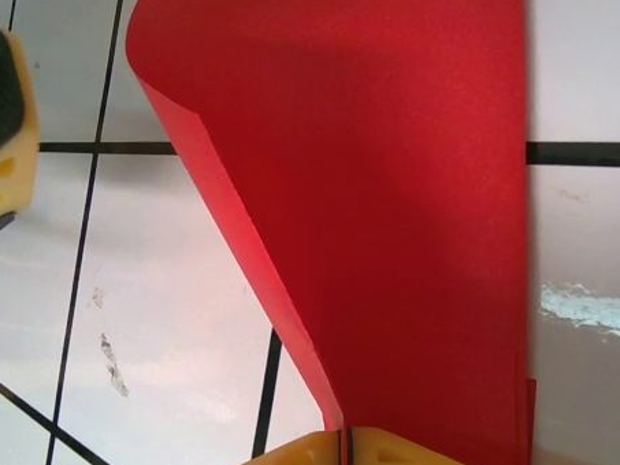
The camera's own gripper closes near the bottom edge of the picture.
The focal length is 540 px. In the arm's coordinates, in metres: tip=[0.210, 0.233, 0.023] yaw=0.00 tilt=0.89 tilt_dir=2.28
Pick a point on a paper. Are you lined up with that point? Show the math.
Paper: pixel (377, 174)
Going straight down, the gripper lands at: (393, 448)
Offset right in the picture: about 0.004 m
Offset up in the picture: about 0.053 m
Picture right, in the arm's axes = (cos(yaw), sin(yaw)) = (cos(0.00), sin(0.00)) = (1.000, 0.000)
Picture up, in the arm's axes = (-sin(yaw), cos(yaw)) = (0.000, 1.000)
Move = offset right * picture right + offset up * picture up = 0.004 * (1.000, 0.000) + 0.053 * (0.000, 1.000) = (0.004, 0.053) m
Target = tip + move = (0.210, 0.233) + (0.004, 0.053) = (0.214, 0.286) m
Distance to move = sqrt(0.004^2 + 0.053^2) = 0.053 m
Lined up (within 0.02 m)? 0.053 >= 0.02, so no
